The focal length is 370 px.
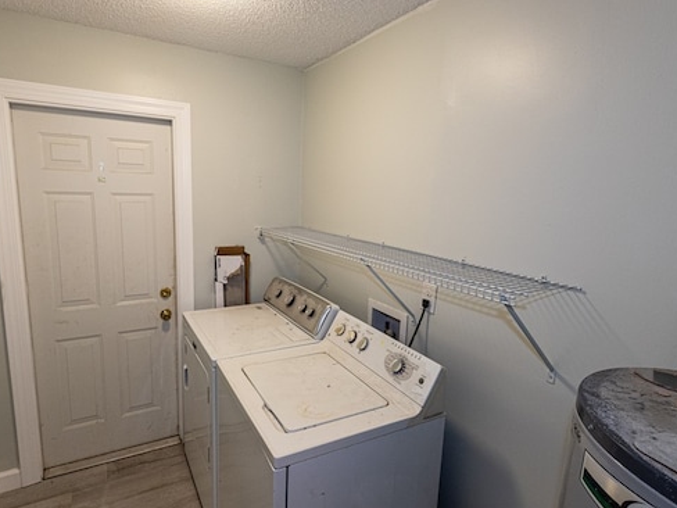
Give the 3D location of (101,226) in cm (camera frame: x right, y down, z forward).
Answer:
(-134, -15, 202)

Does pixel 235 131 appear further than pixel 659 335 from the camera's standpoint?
Yes

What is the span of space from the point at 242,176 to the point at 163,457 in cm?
183

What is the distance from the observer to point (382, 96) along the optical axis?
1.79 metres

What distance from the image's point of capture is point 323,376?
146 centimetres

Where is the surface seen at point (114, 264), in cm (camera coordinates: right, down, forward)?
(-131, 6, 208)

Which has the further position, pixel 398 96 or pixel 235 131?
pixel 235 131

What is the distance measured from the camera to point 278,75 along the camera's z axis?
2.34 metres

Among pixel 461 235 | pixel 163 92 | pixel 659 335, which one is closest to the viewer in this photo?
pixel 659 335

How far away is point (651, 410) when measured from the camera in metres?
0.71

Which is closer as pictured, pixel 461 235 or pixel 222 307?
pixel 461 235

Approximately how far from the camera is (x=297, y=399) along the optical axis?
1290 millimetres

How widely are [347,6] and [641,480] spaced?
174 cm

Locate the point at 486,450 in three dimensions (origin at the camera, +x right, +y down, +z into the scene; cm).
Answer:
(54, 73, 142)

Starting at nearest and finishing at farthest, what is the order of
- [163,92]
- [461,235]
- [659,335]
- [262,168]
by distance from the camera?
[659,335]
[461,235]
[163,92]
[262,168]

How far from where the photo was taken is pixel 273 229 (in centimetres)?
245

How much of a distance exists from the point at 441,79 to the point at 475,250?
0.69 m

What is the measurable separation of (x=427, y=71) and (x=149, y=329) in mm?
2083

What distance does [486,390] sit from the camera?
55.3 inches

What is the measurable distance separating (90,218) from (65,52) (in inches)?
33.0

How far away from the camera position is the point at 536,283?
3.95 feet

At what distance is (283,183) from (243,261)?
585 millimetres

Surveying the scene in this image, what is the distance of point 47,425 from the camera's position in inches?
80.2
